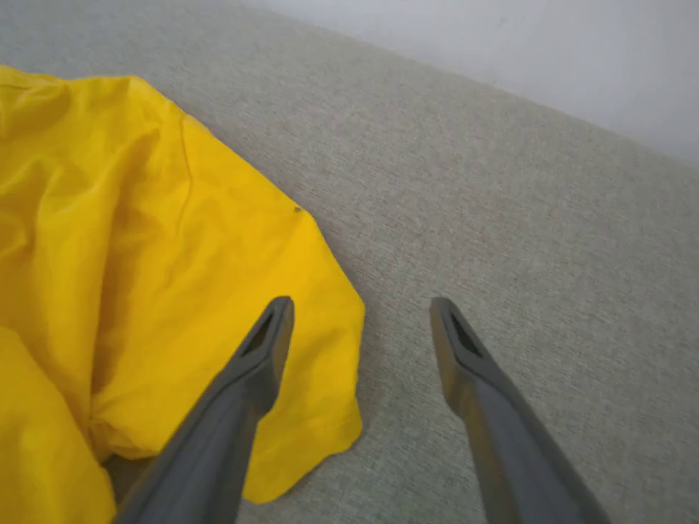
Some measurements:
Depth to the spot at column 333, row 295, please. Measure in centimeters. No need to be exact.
16 centimeters
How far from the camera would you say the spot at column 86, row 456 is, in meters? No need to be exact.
0.13 meters
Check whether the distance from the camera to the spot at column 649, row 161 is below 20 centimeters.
nope
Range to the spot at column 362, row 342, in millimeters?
174 millimeters
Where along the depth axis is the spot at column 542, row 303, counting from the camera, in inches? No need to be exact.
7 inches
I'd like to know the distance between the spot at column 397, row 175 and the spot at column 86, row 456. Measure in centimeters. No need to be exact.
20 centimeters
